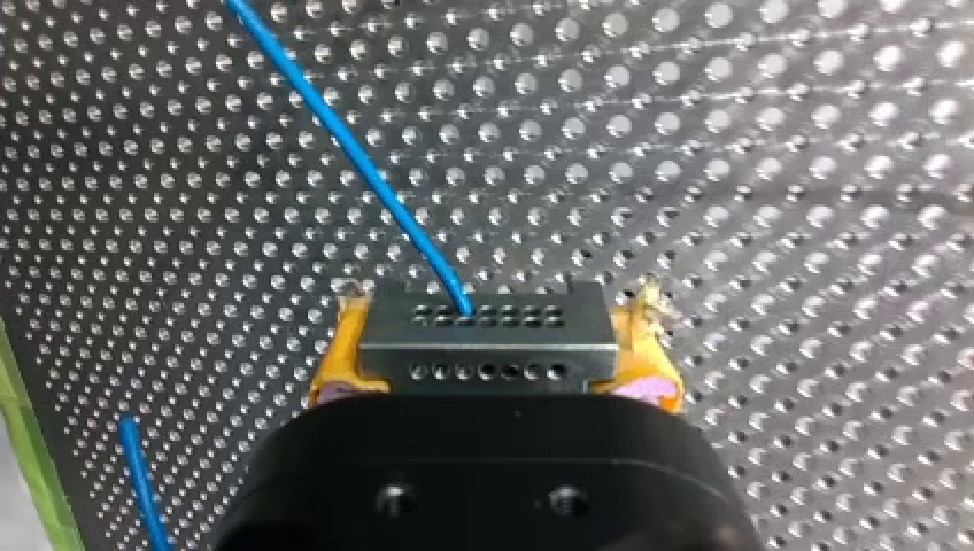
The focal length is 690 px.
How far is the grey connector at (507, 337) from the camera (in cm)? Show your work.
Actual size ≈ 4.3 cm
Endpoints: (361, 337), (614, 337)
Apparent size = 614 − 361 = 253 px
Distance = focal length × actual size ÷ apparent size = 690 × 4.3 ÷ 253 = 11.7 cm
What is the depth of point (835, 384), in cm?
30.7
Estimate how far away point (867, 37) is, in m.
0.253
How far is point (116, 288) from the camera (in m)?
0.450
